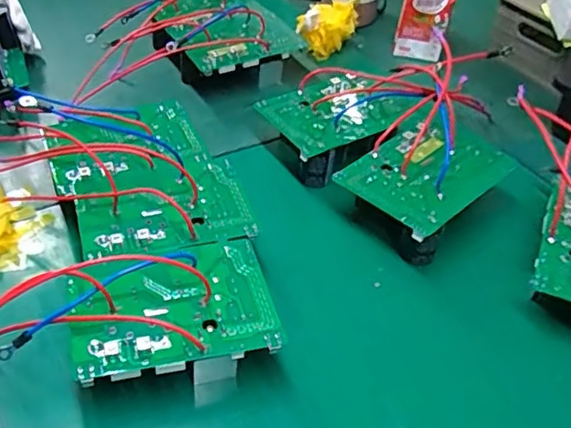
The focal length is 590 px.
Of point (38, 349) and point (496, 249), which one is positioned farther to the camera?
point (496, 249)

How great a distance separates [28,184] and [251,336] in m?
0.351

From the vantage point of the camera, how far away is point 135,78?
0.784 meters

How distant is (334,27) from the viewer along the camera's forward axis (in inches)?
34.71

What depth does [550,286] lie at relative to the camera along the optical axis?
0.528 metres

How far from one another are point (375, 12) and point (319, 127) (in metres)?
0.415

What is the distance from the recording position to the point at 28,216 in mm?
593

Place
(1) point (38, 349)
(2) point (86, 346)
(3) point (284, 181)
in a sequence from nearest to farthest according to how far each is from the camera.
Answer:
(2) point (86, 346), (1) point (38, 349), (3) point (284, 181)

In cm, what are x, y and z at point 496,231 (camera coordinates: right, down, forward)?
(20.1, 1.6, 62.2)

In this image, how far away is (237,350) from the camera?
44.3 cm

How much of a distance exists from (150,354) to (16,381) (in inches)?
5.04

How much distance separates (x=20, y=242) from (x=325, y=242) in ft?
1.018

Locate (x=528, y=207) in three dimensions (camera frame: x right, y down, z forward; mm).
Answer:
(234, -8, 633)

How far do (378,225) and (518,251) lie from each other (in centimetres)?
12.8

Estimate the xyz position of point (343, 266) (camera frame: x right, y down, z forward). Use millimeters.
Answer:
(52, 50, 584)

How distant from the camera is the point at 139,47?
784 millimetres

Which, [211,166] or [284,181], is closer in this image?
[211,166]

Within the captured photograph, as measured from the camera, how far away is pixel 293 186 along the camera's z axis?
0.674m

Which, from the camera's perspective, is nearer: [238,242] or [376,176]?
[238,242]

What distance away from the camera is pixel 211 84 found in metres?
0.806

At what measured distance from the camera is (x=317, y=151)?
62.9 cm

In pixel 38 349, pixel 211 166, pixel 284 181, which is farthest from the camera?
pixel 284 181

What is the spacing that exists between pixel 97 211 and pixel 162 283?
0.109 metres
